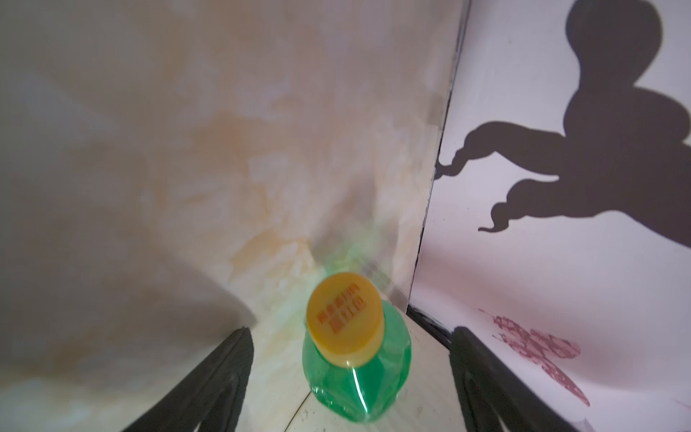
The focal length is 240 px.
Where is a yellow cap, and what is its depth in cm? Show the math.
Pixel: (344, 306)
Opposite edges: (307, 324), (383, 316)
Apparent size = √((383 - 307)² + (324 - 316)²) = 76 px
Actual size ≈ 2.8 cm
Depth = focal length × actual size / apparent size = 240 × 2.8 / 76 = 8.8 cm
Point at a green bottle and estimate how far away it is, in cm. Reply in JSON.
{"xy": [356, 348], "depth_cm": 8.5}
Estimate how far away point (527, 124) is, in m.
0.16
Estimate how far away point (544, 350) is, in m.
0.36
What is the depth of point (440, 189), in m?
0.26
